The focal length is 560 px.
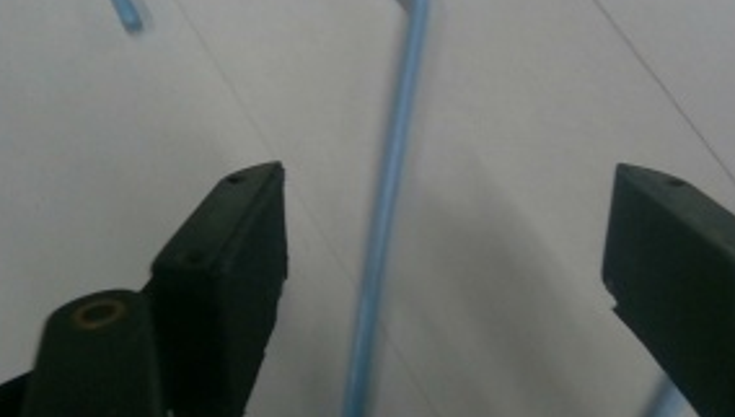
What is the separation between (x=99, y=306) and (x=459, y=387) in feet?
0.290

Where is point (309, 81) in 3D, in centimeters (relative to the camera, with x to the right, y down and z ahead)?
(-1.5, -3.2, 14.1)

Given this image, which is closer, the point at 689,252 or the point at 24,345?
the point at 689,252

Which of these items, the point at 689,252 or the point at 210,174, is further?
the point at 210,174

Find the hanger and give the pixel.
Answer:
[397,125]

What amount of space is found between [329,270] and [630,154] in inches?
3.11

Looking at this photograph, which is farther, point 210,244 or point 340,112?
point 340,112

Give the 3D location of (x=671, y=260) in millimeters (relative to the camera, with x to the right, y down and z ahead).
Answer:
(42, 7, 75)

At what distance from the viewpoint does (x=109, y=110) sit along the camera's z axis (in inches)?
5.66

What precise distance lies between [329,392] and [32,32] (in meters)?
0.118

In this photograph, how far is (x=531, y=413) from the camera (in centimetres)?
13.1

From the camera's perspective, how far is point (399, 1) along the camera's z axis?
14.2 centimetres

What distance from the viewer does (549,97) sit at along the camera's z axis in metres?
0.138

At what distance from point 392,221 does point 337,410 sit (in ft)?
0.149

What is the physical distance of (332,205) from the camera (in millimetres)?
138

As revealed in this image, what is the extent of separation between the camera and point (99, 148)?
0.143 metres

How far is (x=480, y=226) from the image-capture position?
13.6 centimetres

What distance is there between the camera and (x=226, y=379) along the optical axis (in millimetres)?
71
